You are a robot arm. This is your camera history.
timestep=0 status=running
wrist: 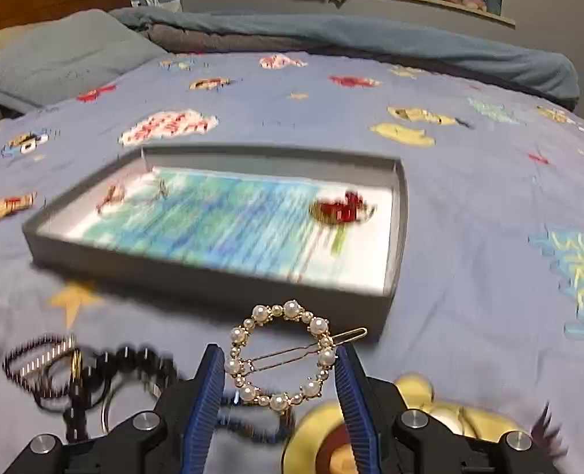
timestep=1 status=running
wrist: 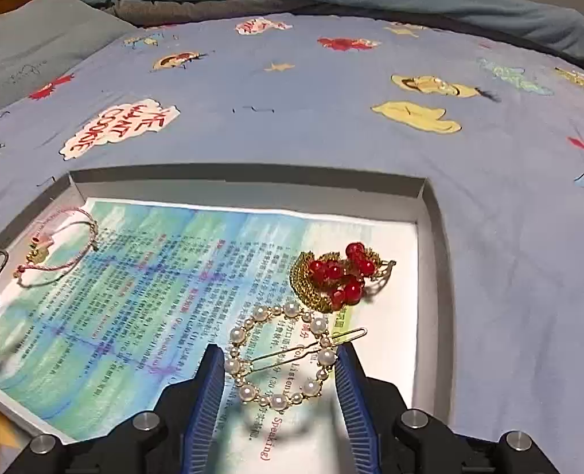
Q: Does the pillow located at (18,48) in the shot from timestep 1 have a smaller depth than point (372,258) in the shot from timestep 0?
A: nope
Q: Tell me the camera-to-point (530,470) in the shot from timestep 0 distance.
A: about 4.9 cm
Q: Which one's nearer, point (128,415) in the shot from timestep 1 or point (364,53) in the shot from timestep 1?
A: point (128,415) in the shot from timestep 1
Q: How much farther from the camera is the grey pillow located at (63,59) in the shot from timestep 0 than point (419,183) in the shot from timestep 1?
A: 60.6 cm
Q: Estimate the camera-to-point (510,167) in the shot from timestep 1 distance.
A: about 27.6 cm
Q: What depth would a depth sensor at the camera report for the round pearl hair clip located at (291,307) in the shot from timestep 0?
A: about 14.3 cm
